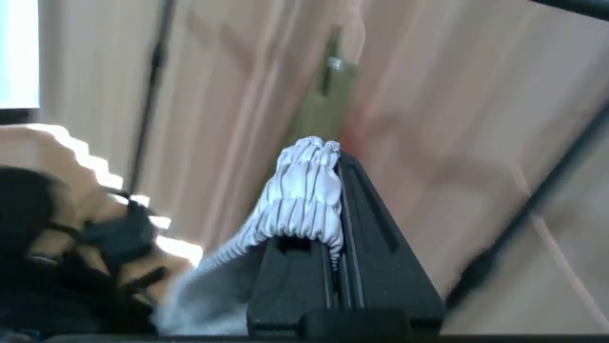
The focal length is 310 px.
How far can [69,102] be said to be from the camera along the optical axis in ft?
3.546

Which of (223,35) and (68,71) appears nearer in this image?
(223,35)

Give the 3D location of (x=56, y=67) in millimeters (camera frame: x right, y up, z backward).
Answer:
(-866, 370, -1052)

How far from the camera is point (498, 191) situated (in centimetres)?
60.1

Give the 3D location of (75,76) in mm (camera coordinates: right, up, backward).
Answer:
(-777, 327, -1024)

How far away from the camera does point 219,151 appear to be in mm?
853

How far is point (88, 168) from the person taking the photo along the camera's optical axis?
3.823 feet

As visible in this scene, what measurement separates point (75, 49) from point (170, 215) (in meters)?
0.627

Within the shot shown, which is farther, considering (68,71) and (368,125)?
(68,71)

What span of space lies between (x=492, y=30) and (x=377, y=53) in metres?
0.203

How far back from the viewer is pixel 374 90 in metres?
0.642

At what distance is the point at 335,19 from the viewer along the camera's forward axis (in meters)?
0.626

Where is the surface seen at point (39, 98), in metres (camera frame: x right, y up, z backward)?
(-1.019, 0.286, -1.156)

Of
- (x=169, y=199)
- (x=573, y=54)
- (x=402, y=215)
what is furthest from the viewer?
(x=169, y=199)

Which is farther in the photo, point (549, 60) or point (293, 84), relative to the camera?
point (293, 84)

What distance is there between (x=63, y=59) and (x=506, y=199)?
1.370 meters

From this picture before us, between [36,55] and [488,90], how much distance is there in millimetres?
1445

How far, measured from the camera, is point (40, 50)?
106.5 cm

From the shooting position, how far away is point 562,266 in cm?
59.2

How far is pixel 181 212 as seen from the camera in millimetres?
997

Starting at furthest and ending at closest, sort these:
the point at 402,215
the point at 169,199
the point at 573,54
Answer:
1. the point at 169,199
2. the point at 402,215
3. the point at 573,54

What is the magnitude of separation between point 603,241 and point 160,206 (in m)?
1.144

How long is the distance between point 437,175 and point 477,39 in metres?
0.267
